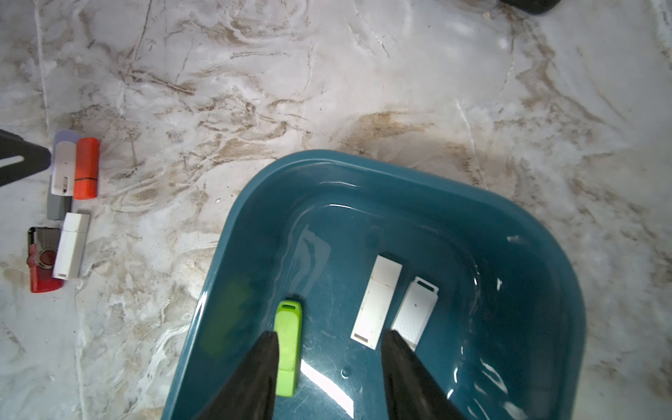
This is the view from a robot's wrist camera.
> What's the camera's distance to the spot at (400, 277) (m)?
0.163 m.
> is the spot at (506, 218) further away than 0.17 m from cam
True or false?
False.
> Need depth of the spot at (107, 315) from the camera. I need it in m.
0.205 m.
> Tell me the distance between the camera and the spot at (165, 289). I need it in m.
0.199 m.
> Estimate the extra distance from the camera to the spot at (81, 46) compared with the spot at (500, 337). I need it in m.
0.117 m.
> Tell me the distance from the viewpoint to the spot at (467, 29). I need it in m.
0.181 m.
